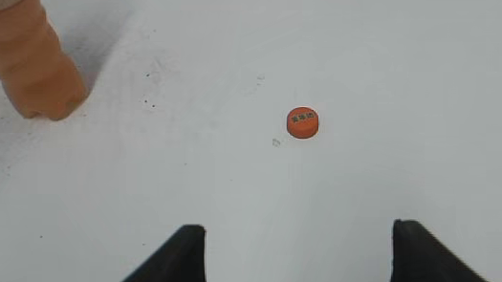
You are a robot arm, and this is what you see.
Lining my fingers up with the bottle at pixel (42, 82) takes a sideways move of 21 cm to the left.
The along-axis distance from the fingertips to the bottle at pixel (42, 82) works out to 29 cm.
